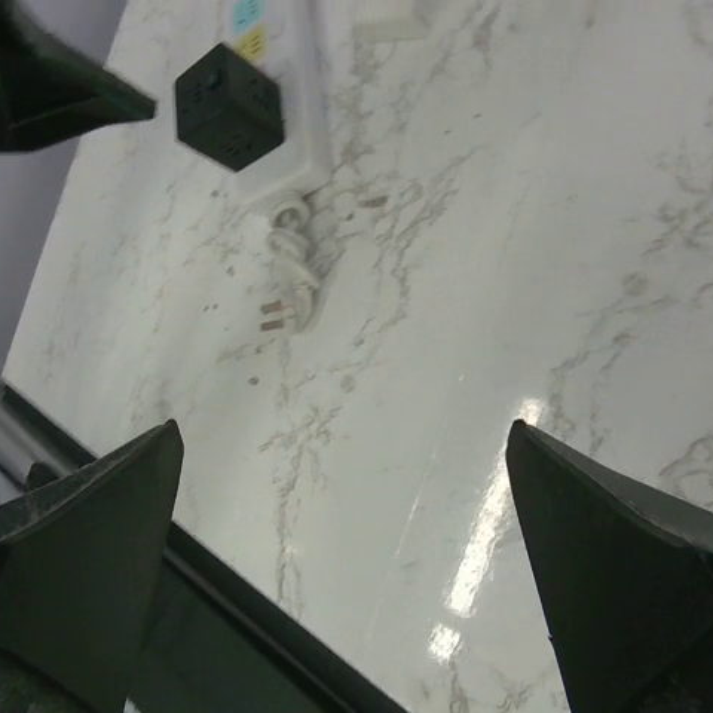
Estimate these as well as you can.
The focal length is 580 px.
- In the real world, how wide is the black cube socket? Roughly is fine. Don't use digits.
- nine centimetres
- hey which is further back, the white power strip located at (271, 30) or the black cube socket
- the white power strip
